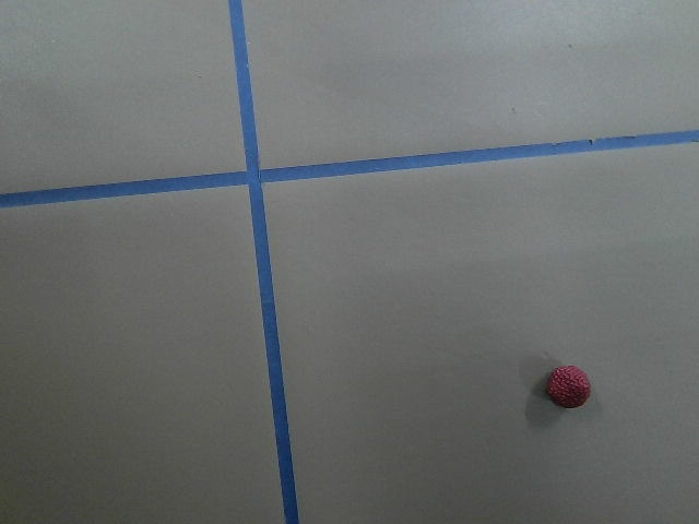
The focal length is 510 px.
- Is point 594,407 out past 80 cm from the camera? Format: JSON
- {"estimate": false}
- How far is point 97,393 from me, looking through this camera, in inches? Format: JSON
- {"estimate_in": 14.1}
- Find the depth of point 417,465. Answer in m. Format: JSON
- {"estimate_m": 0.375}
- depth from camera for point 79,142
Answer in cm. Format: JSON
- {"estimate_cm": 36.5}
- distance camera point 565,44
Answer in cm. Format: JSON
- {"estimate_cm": 40.0}
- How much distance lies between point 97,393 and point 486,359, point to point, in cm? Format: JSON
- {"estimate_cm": 28.3}
